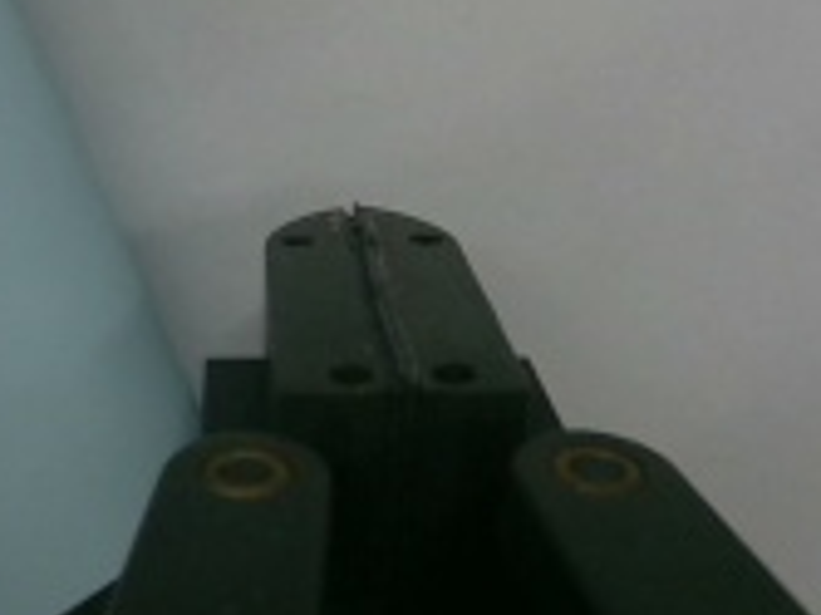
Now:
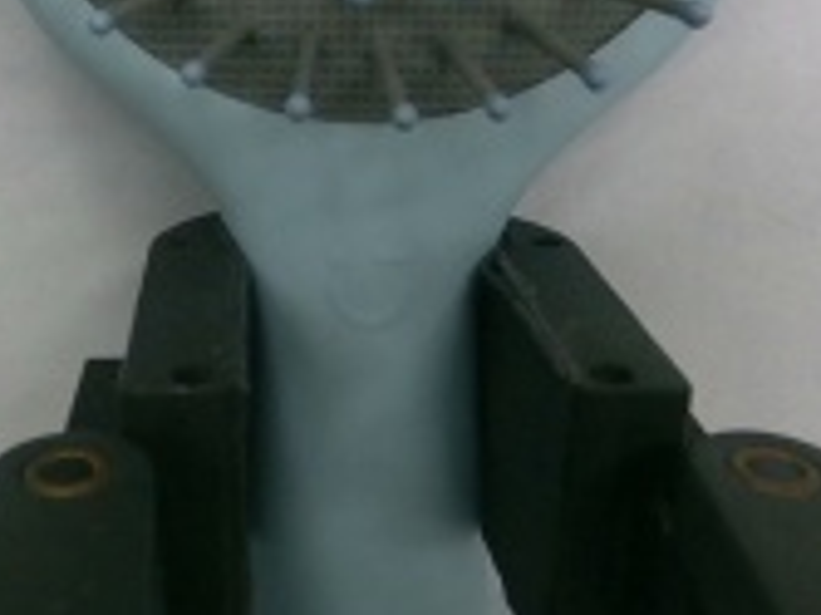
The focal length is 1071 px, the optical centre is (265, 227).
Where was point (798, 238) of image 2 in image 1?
out of view
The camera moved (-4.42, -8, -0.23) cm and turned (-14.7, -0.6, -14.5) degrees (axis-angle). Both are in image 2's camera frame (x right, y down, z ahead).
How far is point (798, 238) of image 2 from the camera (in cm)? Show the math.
Same point in image 1: out of view, so can't triangulate
Estimated depth ≈ 11.1 cm
